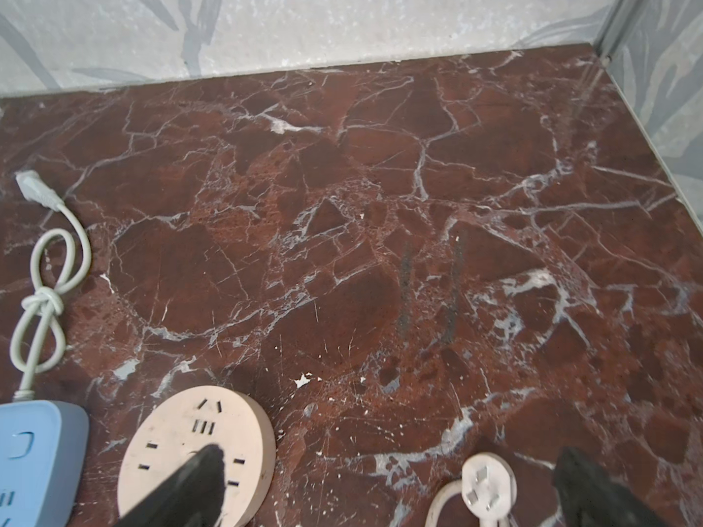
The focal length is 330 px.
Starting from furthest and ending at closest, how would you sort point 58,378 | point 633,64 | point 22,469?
point 633,64, point 58,378, point 22,469

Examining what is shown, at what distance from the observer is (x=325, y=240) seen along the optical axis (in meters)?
0.350

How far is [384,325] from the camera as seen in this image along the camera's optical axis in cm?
30.2

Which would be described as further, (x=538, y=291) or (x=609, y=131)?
(x=609, y=131)

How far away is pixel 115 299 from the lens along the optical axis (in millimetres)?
347

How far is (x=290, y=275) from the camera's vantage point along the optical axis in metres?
0.336

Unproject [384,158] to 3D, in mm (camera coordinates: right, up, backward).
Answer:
(40, 115, -391)

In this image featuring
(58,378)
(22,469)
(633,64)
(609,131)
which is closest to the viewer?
(22,469)

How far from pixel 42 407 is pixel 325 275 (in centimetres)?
23.3

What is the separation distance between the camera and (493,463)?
8.39 inches

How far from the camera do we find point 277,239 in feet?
1.172

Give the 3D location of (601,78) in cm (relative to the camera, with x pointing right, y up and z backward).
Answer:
(33.2, 22.9, -41.3)

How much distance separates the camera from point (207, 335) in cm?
31.8

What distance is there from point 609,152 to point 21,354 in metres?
0.619

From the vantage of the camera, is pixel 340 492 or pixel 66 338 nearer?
pixel 340 492

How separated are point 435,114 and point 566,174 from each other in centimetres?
17.0

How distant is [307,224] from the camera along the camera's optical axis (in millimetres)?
361

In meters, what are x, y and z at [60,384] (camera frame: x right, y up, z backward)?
(-0.250, -0.099, -0.314)

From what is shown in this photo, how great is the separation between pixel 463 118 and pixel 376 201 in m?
0.159

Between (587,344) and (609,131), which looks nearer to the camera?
(587,344)

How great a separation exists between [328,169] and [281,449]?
0.271m

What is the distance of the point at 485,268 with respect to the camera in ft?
1.032

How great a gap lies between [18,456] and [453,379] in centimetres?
32.4
